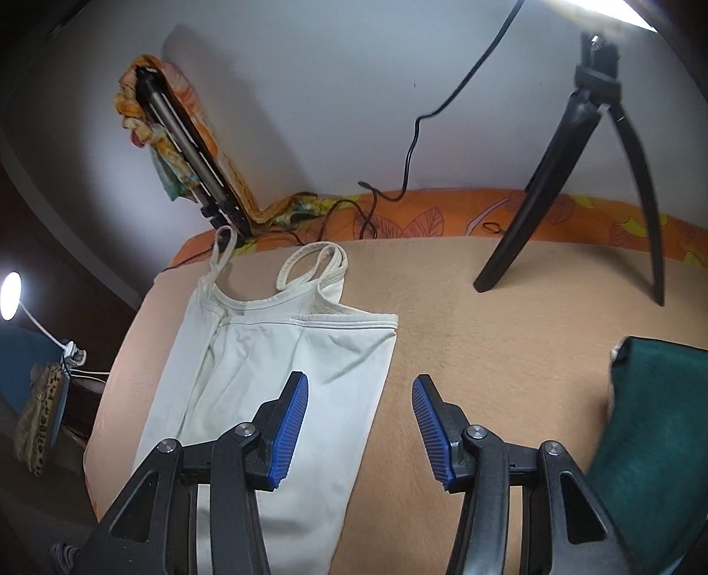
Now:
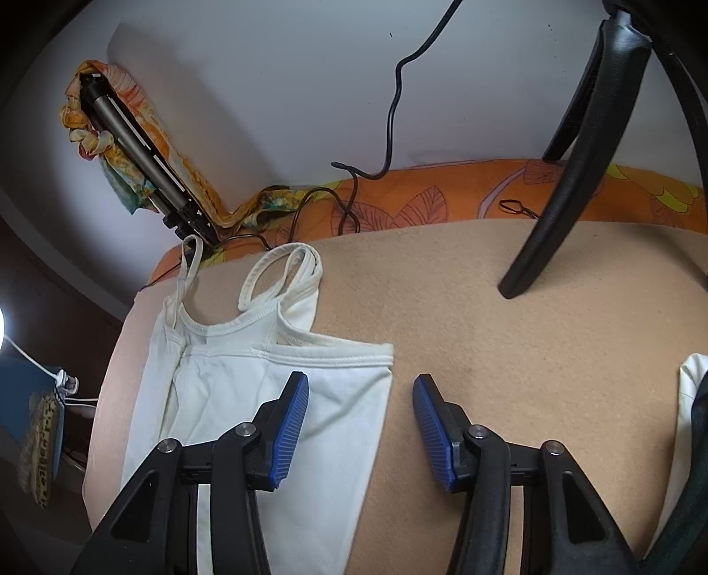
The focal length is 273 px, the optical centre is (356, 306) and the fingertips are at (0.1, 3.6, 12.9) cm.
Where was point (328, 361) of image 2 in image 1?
[353, 324]
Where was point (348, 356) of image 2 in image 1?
[367, 321]
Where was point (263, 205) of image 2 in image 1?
[293, 207]
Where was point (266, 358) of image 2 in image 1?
[301, 325]
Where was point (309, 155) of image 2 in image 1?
[341, 173]
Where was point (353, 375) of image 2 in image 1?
[371, 333]
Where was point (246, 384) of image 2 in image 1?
[284, 344]
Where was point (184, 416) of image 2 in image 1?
[221, 373]
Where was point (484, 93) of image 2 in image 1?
[482, 137]
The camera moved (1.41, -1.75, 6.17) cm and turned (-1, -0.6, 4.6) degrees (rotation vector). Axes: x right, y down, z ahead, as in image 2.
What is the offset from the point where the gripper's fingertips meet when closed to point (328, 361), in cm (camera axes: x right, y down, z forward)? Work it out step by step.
Same point in image 1: (353, 324)
Lens distortion: small
With the camera's turn undone = (353, 324) rotated by (1, 0.6, -4.6) degrees = (357, 319)
Shift in y = 319 - 361 = -42 px
Pixels from centre = 319 - 306 = 13 px
Depth = (focal length * move down - pixels from centre * move ahead) / shift = (273 * (-1.75) - 13 * 6.17) / (-42) = (-477.75 - 80.21) / (-42) = -557.96 / (-42) = 13.3 cm
Right of the camera = (x - centre x) * depth / focal length = (328 - 356) * 13.3 / 273 = -1.4 cm
Down from the camera = (y - centre y) * depth / focal length = (361 - 306) * 13.3 / 273 = 2.7 cm
Offset = (right, down, depth) - fingertips = (-1.4, 2.7, 13.3) - (0.1, 3.6, 12.9) = (-1.5, -0.9, 0.4) cm
Would the fingertips close on that exact spot? maybe
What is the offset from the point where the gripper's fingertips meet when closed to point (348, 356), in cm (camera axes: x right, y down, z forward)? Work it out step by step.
Same point in image 1: (367, 321)
Lens distortion: small
With the camera's turn undone = (367, 321) rotated by (1, 0.6, -4.6) degrees = (371, 315)
Shift in y = 315 - 356 = -41 px
Pixels from centre = 315 - 306 = 9 px
Depth = (focal length * move down - pixels from centre * move ahead) / shift = (273 * (-1.75) - 9 * 6.17) / (-41) = (-477.75 - 55.53) / (-41) = -533.28 / (-41) = 13.0 cm
Right of the camera = (x - centre x) * depth / focal length = (348 - 356) * 13.0 / 273 = -0.4 cm
Down from the camera = (y - centre y) * depth / focal length = (356 - 306) * 13.0 / 273 = 2.4 cm
Offset = (right, down, depth) - fingertips = (-0.4, 2.4, 13.0) - (0.1, 3.6, 12.9) = (-0.5, -1.2, 0.1) cm
Would the fingertips close on that exact spot? maybe
